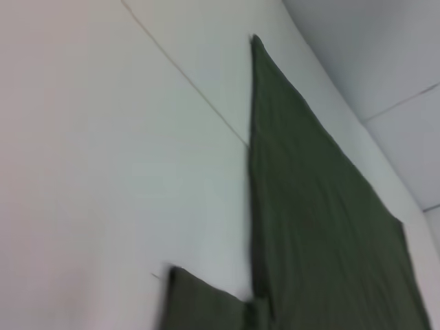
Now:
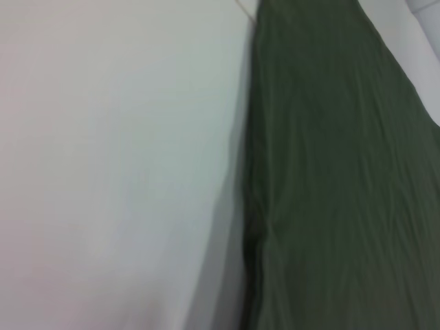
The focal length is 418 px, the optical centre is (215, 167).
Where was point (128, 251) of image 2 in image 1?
out of view
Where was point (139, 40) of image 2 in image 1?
[177, 171]
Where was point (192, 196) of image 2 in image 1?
[223, 291]
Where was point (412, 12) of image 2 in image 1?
[361, 122]
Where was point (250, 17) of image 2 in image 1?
[245, 144]
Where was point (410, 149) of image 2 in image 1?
[377, 241]
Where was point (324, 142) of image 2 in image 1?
[310, 240]
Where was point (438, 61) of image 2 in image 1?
[388, 161]
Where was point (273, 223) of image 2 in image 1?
[283, 312]
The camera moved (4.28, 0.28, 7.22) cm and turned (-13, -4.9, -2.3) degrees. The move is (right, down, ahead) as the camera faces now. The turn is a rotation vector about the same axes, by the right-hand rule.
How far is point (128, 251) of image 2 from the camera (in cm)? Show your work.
Match in image 1: out of view, so can't triangulate
Depth by eye ≈ 19.3 cm
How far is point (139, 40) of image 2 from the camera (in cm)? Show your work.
Match in image 1: (177, 171)
Lens distortion: small
Corrected for the turn = (177, 171) rotated by (13, 4.9, 2.3) degrees = (214, 74)
Shift in x = 214 − 139 = 75 px
Pixels from centre = 214 − 215 = -1 px
Depth = (focal length × move right − pixels from centre × move ahead) ÷ shift = (418 × 4.28 − (-1) × 7.22) ÷ 75 = (1789.04 − (-7.22)) ÷ 75 = 1796.26 ÷ 75 = 24.0 cm
